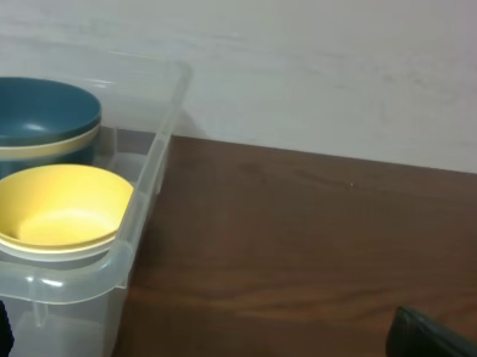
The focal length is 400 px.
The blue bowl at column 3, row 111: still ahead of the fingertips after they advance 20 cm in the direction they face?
Yep.
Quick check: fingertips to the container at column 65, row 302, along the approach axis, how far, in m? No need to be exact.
Approximately 0.06 m.
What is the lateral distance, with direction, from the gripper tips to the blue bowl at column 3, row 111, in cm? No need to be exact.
That's 22 cm left.
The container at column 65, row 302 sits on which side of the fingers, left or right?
I'm going with left.
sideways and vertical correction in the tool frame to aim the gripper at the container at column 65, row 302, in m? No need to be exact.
Move 0.05 m left and 0.04 m down.
